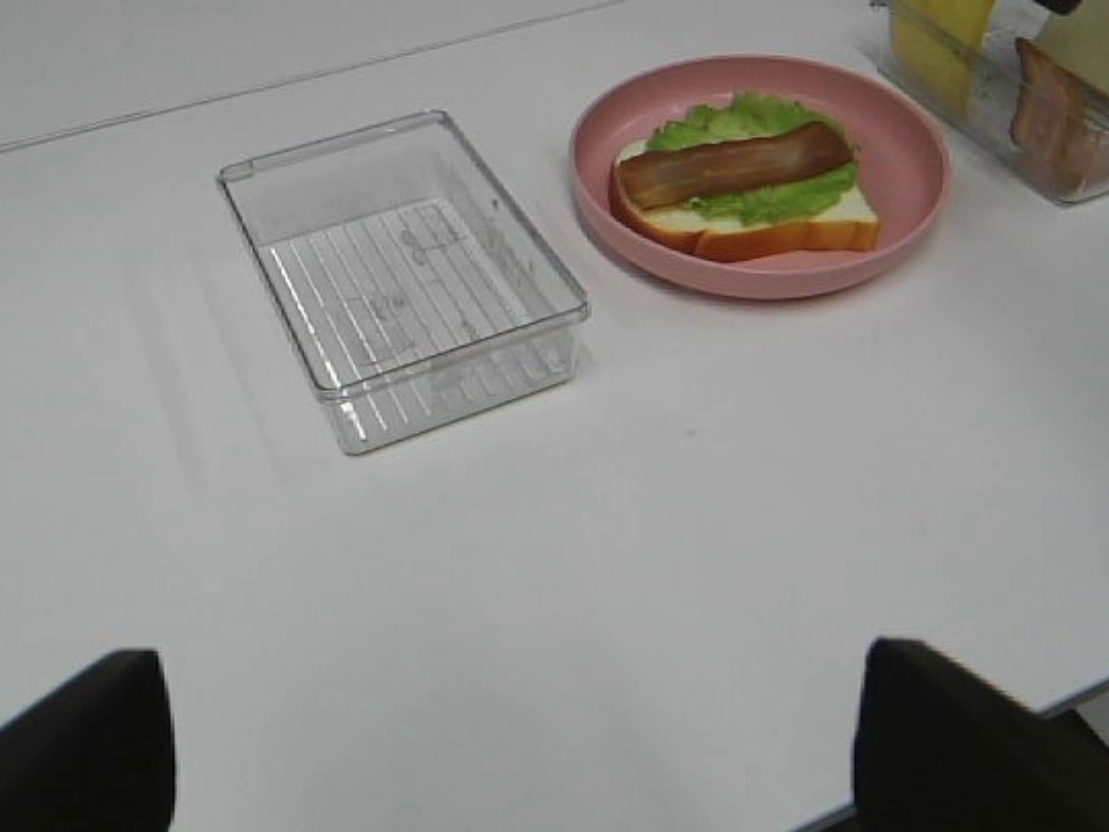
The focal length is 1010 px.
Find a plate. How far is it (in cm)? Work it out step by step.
Position in the image: (900, 144)
Endpoints: (571, 177), (947, 177)
Apparent size = 947 - 571 = 376 px
Actual size ≈ 20.3 cm
Distance = focal length * actual size / apparent size = 1010 * 20.3 / 376 = 54.5 cm
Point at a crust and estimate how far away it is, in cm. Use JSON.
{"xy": [806, 235], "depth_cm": 54.2}
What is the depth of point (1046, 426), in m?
0.471
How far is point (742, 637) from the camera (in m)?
0.402
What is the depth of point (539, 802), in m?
0.361
